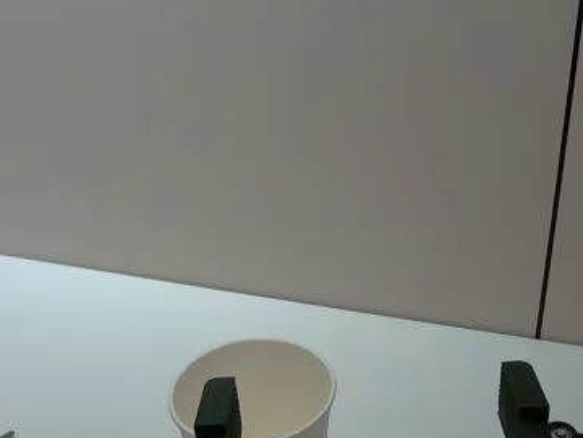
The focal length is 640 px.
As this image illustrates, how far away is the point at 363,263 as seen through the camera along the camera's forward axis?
0.580 metres

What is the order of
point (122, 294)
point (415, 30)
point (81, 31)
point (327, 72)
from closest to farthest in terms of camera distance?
point (415, 30)
point (327, 72)
point (81, 31)
point (122, 294)

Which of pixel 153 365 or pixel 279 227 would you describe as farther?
pixel 279 227

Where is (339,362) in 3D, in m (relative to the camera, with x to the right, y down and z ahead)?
(0.041, 0.120, 0.539)

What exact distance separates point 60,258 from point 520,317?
47.6cm

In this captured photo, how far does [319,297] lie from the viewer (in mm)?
614

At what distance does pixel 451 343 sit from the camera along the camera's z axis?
55.1cm

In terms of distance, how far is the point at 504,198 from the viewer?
504 millimetres

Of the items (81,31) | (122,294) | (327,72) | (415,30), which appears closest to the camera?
(415,30)

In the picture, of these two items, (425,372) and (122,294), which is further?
(122,294)

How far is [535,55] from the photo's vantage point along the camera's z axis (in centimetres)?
44.8

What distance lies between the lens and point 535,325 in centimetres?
54.0

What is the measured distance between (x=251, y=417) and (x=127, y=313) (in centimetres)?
26.6

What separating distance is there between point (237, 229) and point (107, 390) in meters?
0.181

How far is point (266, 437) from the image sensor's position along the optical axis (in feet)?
1.298

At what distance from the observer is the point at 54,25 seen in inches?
23.11

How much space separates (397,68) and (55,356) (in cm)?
37.6

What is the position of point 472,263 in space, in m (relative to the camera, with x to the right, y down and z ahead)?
(0.156, 0.038, 0.539)

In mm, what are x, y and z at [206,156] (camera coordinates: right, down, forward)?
(-76, -57, 593)

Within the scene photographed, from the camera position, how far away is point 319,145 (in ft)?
1.792

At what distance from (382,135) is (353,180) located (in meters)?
0.050

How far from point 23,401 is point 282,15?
1.198 feet

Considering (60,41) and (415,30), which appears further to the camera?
(60,41)
